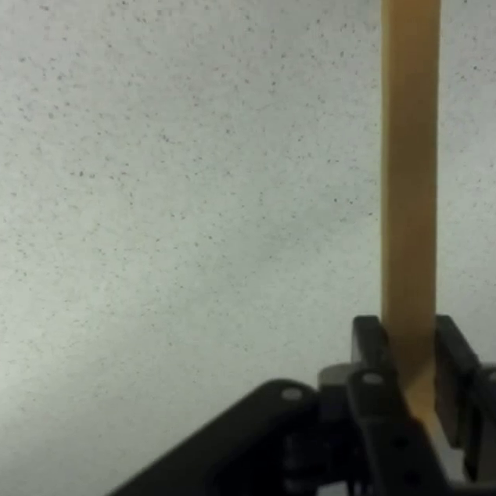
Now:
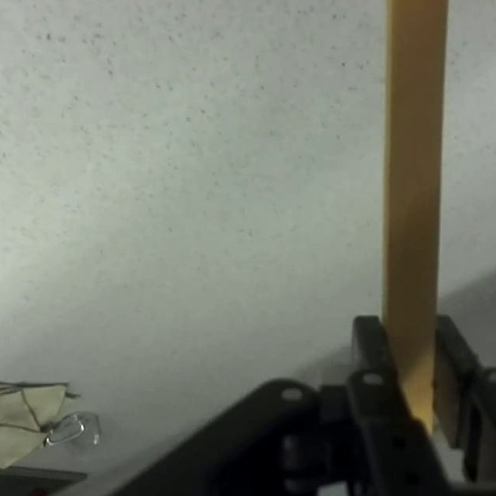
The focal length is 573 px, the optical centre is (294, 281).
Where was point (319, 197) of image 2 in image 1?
[312, 315]
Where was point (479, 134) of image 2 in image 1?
[457, 260]
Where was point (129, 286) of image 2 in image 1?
[125, 398]
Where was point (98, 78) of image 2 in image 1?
[119, 208]
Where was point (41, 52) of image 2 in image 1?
[72, 186]
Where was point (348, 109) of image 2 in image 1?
[340, 237]
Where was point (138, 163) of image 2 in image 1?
[147, 282]
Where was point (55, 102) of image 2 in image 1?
[78, 228]
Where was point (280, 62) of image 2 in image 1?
[281, 198]
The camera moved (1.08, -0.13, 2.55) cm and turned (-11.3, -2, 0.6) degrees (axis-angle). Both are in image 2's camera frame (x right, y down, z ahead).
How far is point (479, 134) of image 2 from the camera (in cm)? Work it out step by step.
In image 1: (457, 260)
Lens distortion: small
Without the rotation = (457, 260) rotated by (11.3, 2, -0.6) degrees = (483, 142)
Shift in y = 142 - 134 = 8 px, too small to triangulate
Estimated depth ~ 39.5 cm
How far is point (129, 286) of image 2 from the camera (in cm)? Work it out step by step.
In image 1: (125, 398)
Lens distortion: small
Without the rotation = (125, 398) rotated by (11.3, 2, -0.6) degrees = (150, 284)
Shift in x = 150 - 129 = 21 px
Pixels from centre = 150 - 294 = -144 px
Depth = (focal length * move right - pixels from centre * move ahead) / shift = (573 * 1.08 - (-144) * 2.55) / 21 = (618.84 - (-367.2)) / 21 = 986.04 / 21 = 47.0 cm
